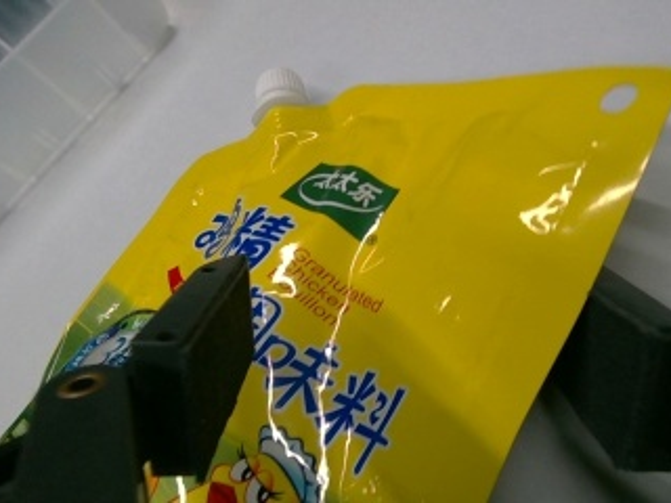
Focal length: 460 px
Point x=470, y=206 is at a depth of 11.0 centimetres.
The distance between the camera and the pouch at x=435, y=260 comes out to 10.8 centimetres.
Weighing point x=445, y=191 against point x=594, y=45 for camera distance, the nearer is point x=445, y=191.
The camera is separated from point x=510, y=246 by 10.1 centimetres.
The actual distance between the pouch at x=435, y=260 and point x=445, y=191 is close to 2.0 centimetres.
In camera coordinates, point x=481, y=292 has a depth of 9.5 centimetres.
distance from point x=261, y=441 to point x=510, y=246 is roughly 7.0 centimetres
